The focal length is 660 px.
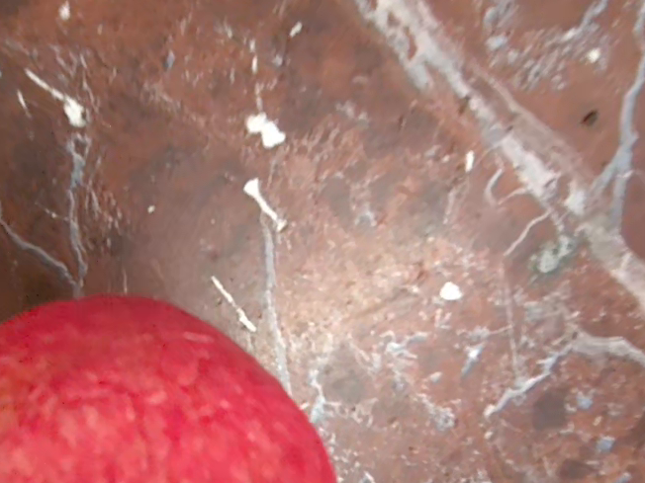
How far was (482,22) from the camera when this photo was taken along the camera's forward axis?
162 millimetres

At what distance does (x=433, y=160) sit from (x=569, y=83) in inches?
1.38

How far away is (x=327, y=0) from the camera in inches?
5.80

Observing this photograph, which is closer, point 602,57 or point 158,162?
point 158,162

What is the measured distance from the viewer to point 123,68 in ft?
0.433

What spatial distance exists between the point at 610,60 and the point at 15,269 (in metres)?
0.139

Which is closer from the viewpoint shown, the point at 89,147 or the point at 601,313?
the point at 89,147

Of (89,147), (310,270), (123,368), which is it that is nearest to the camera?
(123,368)

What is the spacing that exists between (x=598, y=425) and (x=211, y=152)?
113 mm

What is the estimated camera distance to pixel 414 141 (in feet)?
0.520

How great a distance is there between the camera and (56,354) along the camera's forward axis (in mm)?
72

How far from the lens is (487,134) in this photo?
165mm

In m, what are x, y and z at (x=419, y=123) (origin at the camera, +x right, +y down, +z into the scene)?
(0.019, -0.024, 0.159)

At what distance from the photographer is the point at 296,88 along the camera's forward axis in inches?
5.79

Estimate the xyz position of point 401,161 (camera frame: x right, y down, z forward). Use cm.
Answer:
(1.5, -1.7, 15.8)

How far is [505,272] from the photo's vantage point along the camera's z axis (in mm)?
171

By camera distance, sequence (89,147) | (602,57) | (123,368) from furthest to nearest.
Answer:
1. (602,57)
2. (89,147)
3. (123,368)

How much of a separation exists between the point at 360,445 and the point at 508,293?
4.7 cm

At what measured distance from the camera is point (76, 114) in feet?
0.424

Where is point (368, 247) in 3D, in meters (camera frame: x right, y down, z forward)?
(0.008, 0.001, 0.157)

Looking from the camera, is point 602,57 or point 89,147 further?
point 602,57

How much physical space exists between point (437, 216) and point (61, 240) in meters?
0.084
